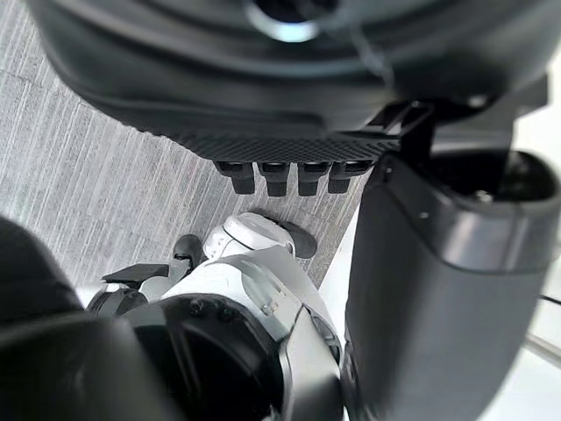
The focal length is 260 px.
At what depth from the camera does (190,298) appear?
0.10 m

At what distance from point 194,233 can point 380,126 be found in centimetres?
60.2

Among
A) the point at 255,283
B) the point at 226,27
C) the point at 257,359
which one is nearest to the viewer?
the point at 226,27

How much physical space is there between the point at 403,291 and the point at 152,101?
0.214 ft

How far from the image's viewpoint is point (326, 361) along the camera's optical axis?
122 millimetres

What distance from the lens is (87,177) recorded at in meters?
0.56

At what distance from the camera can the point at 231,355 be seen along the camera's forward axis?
88 mm

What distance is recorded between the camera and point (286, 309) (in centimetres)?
12.7

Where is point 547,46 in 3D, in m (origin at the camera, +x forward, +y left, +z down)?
(0.045, -0.045, -0.032)

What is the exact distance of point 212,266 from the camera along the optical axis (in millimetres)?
139

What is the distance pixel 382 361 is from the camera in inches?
2.51

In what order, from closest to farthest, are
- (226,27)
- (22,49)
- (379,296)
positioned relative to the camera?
(226,27) < (379,296) < (22,49)

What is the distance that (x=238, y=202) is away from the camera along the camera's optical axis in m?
0.61

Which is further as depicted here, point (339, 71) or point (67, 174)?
point (67, 174)

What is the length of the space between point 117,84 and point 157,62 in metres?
0.01

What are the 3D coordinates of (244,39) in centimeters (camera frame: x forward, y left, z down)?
(4.4, 0.8, -3.1)

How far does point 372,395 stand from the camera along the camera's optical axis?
6.9 centimetres

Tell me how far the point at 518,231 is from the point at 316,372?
0.09 meters

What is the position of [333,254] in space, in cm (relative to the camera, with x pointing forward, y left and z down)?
(66.3, -10.5, 7.8)

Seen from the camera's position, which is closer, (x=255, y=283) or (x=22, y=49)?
(x=255, y=283)

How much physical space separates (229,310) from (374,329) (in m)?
0.06

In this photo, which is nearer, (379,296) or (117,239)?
(379,296)

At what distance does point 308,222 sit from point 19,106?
64.8 centimetres
